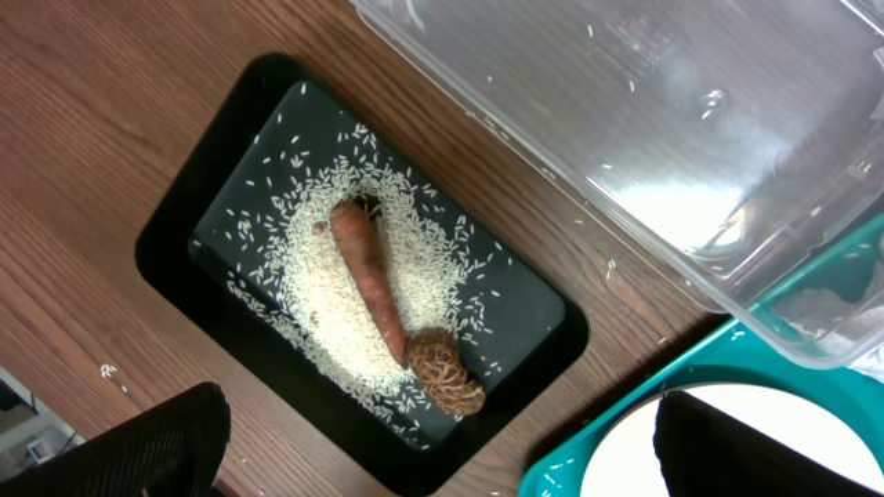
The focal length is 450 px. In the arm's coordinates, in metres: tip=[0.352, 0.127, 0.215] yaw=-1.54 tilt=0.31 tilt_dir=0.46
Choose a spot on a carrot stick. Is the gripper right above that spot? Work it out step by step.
Carrot stick: pixel (354, 234)
Spot straight below the gripper: (484, 245)
Error right in the picture ≈ -0.084 m
Error up in the picture ≈ 0.008 m
Picture right, in the arm's axes = (cos(yaw), sin(yaw)) = (cos(-1.54), sin(-1.54)) = (0.031, -1.000)
Picture up, in the arm's axes = (-sin(yaw), cos(yaw)) = (1.000, 0.031)
Move = error right · picture right + error up · picture up = -0.084 · (0.031, -1.000) + 0.008 · (1.000, 0.031) = (0.005, 0.084) m
New position = tip + move = (0.352, 0.127) + (0.005, 0.084) = (0.357, 0.211) m
Distance to move = √(0.005² + 0.084²) = 0.084 m
Lined up (within 0.02 m)? 0.084 ≥ 0.02, so no
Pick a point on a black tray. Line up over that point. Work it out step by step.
Black tray: pixel (412, 446)
Spot straight below the gripper: (484, 245)
Error right in the picture ≈ -0.051 m
Error up in the picture ≈ -0.162 m
Picture right, in the arm's axes = (cos(yaw), sin(yaw)) = (cos(-1.54), sin(-1.54)) = (0.031, -1.000)
Picture up, in the arm's axes = (-sin(yaw), cos(yaw)) = (1.000, 0.031)
Move = error right · picture right + error up · picture up = -0.051 · (0.031, -1.000) + (-0.162) · (1.000, 0.031) = (-0.164, 0.046) m
New position = tip + move = (0.352, 0.127) + (-0.164, 0.046) = (0.188, 0.173) m
Distance to move = √((-0.164)² + 0.046²) = 0.170 m
Lined up before moving (within 0.02 m)? 0.170 ≥ 0.02, so no
